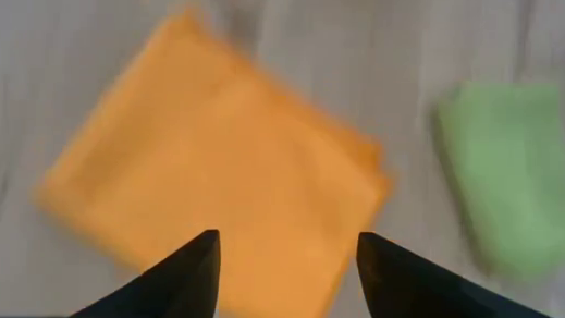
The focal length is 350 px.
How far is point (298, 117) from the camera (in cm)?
27.2
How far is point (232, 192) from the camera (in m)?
0.253
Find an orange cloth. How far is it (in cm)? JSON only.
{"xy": [201, 153], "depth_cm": 25.2}
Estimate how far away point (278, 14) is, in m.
0.284
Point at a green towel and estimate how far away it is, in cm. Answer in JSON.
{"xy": [501, 133], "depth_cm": 29.4}
